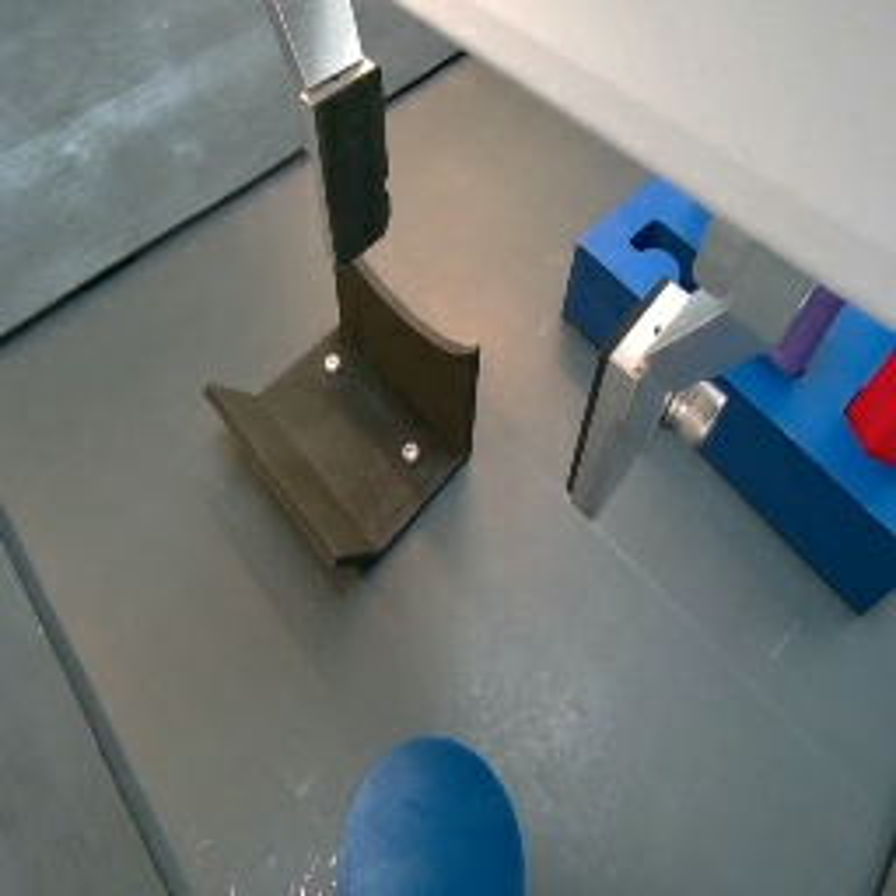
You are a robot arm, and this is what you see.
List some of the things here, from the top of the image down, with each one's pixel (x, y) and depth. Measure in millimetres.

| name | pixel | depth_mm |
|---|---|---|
| purple peg | [817, 316] | 287 |
| red plastic part | [873, 411] | 285 |
| black plastic bracket | [369, 425] | 346 |
| blue block | [789, 449] | 297 |
| blue oval object | [432, 817] | 120 |

